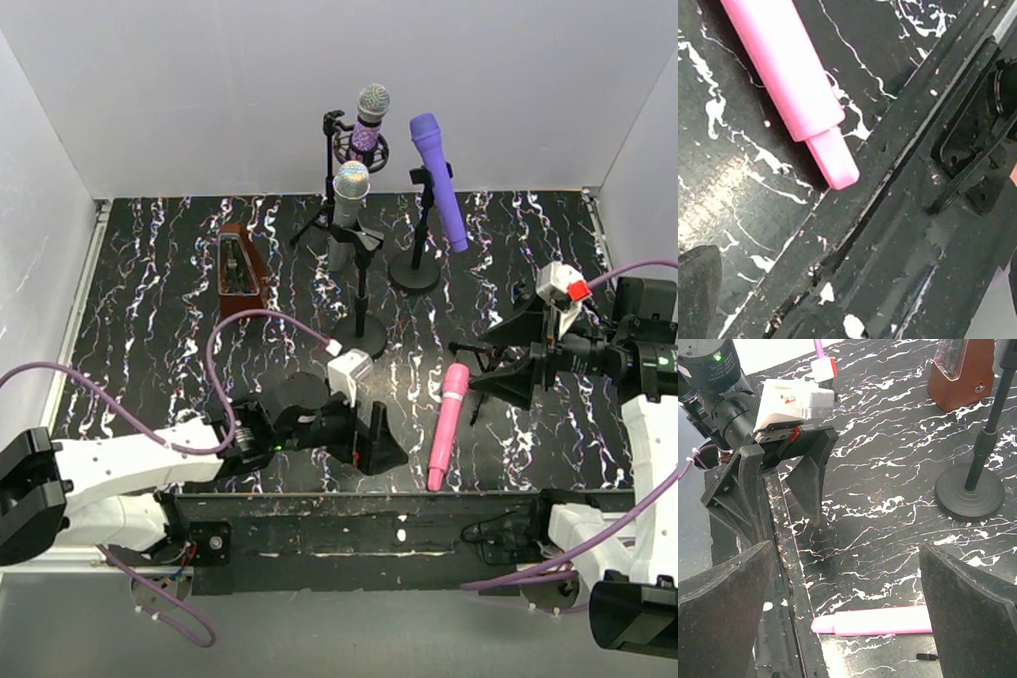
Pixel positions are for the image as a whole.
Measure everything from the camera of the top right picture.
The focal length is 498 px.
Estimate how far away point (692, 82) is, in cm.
25.2
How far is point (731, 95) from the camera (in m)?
0.265
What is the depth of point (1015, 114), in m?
0.372
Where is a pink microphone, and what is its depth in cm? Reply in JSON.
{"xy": [767, 32], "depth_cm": 24.9}
